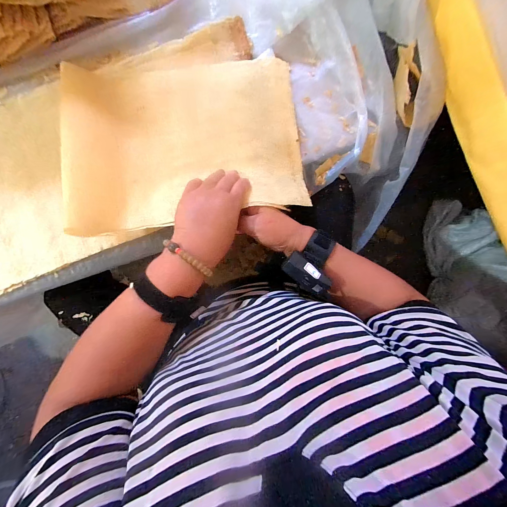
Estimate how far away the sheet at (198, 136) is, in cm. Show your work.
Edges: (60, 147), (299, 147)
Physical size ≈ 37.1 cm
Apparent size = 299 − 60 = 239 px
Focal length ≈ 220 px
Distance = focal length × physical size ÷ apparent size = 220 × 37.1 ÷ 239 = 34.2 cm
